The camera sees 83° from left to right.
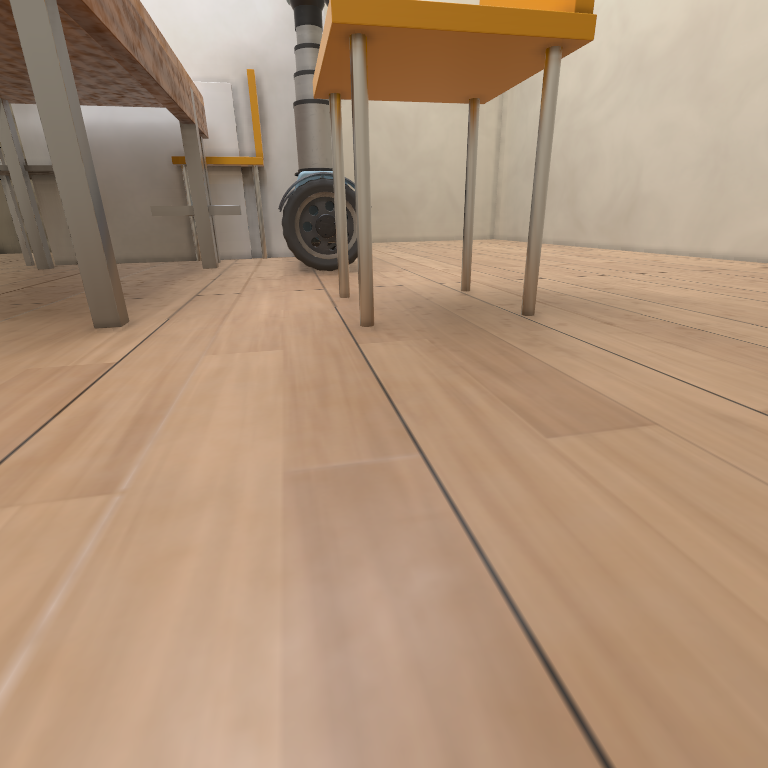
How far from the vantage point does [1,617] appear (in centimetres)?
22.9

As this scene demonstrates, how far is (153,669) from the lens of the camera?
20.1 centimetres

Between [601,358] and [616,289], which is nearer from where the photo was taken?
[601,358]

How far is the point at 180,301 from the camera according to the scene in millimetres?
1139

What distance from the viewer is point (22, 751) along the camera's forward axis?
0.559 feet

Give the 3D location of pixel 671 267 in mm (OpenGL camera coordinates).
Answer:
(1093, 443, -1655)

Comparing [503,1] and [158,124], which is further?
[158,124]

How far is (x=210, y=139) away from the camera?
2.163 metres

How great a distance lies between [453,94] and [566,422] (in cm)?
91.7

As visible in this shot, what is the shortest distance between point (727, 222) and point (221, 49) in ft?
7.967

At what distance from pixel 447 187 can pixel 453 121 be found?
0.496 metres

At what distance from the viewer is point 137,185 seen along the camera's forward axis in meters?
2.165

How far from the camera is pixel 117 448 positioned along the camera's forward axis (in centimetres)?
39.9

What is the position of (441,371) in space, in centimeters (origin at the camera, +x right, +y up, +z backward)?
(7.7, 1.7, -58.3)

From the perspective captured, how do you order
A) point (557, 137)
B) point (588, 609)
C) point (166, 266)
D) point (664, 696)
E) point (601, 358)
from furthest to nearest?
1. point (557, 137)
2. point (166, 266)
3. point (601, 358)
4. point (588, 609)
5. point (664, 696)

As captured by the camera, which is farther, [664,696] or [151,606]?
[151,606]

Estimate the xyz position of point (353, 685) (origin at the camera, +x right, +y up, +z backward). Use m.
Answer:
(-0.013, -0.133, -0.192)

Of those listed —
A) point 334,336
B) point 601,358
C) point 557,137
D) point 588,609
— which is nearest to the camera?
point 588,609

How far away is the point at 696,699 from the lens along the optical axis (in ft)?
0.604

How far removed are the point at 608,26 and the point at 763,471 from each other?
3067mm

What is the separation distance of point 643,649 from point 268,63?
8.698 ft

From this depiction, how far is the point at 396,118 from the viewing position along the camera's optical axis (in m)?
3.476

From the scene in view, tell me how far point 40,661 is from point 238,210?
195.7 cm
